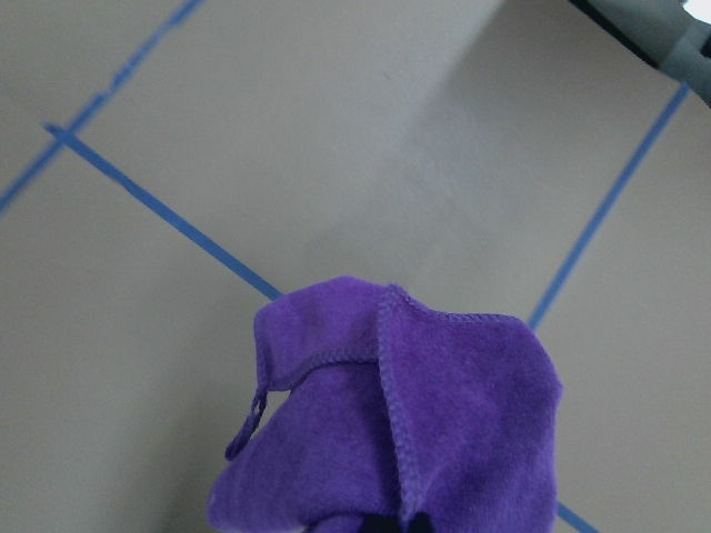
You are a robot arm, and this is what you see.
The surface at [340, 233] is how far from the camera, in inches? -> roughly 17.2 inches
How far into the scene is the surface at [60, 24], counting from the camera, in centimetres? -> roughly 42.8 centimetres
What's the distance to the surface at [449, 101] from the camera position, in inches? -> roughly 18.5 inches
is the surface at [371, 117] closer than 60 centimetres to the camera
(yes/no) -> yes
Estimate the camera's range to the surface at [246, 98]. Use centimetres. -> roughly 44.2 centimetres
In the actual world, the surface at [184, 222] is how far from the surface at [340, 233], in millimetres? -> roughly 127 millimetres
